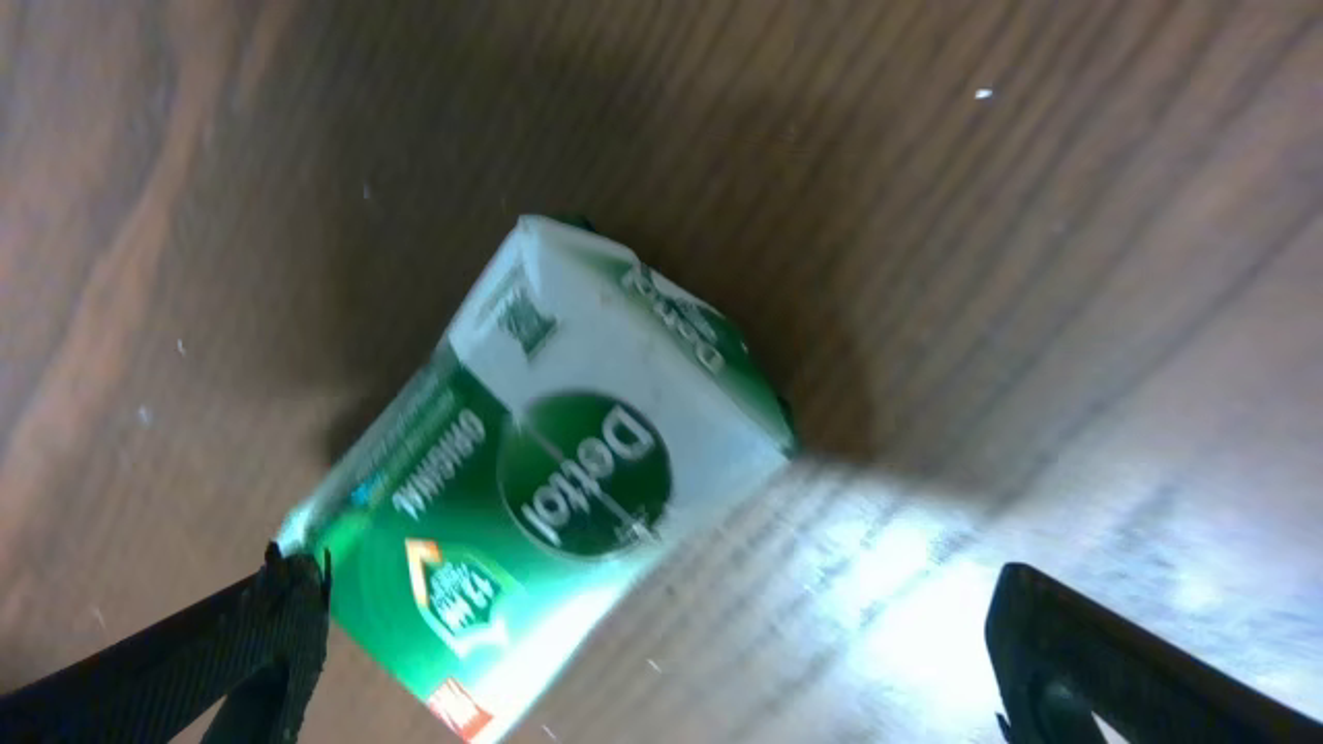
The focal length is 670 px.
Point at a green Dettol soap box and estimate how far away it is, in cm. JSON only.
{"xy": [586, 426], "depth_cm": 10.2}
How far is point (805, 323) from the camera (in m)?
0.120
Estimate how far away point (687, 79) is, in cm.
11.6
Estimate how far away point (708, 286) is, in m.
0.123
